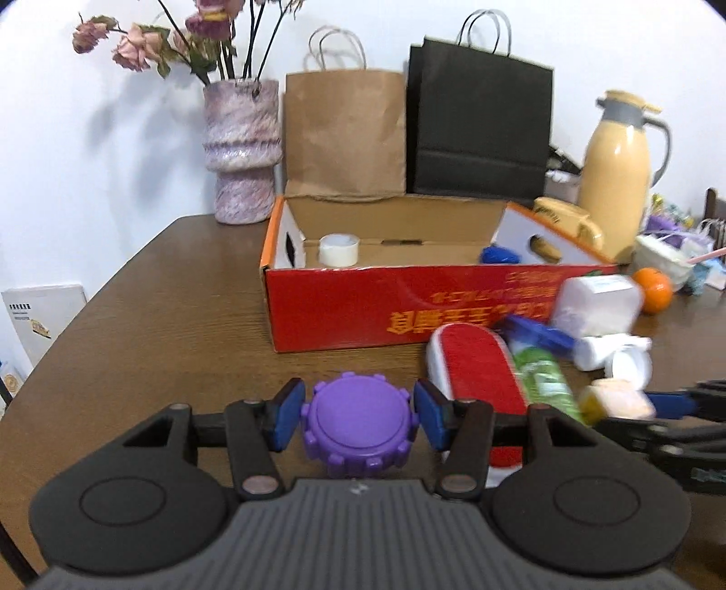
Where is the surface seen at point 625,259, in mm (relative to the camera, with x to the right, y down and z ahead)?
(474, -76, 465)

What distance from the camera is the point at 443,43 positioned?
0.411 meters

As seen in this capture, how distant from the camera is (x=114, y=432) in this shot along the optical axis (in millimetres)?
165

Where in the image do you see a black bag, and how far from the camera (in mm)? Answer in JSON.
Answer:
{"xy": [480, 127], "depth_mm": 479}

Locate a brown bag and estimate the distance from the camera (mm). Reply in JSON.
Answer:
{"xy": [344, 131], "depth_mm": 508}

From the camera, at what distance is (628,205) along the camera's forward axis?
424 mm

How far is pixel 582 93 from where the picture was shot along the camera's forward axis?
53.2 centimetres

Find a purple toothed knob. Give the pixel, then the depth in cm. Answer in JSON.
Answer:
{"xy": [360, 427], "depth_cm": 12.3}

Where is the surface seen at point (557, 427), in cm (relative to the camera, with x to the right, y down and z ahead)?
(5.7, 3.6, 8.1)

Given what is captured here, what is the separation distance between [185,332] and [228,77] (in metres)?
0.405

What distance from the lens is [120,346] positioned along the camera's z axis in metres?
0.238

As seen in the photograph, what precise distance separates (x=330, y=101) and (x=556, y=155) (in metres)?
0.428

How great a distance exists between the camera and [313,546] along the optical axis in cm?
4.3

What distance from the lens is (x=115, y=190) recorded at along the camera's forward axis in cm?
55.4

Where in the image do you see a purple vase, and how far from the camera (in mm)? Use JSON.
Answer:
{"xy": [240, 150], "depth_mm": 452}

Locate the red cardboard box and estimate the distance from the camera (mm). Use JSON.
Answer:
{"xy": [363, 299], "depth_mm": 232}

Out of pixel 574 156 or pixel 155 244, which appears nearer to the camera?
pixel 155 244

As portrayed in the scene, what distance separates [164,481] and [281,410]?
0.182ft

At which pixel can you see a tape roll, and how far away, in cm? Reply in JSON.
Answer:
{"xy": [339, 250], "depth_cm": 37.3}

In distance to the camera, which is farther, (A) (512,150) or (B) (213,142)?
(A) (512,150)

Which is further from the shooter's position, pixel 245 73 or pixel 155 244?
pixel 155 244

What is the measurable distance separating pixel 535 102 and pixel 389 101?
25.7 cm

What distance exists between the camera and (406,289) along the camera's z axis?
0.234 metres
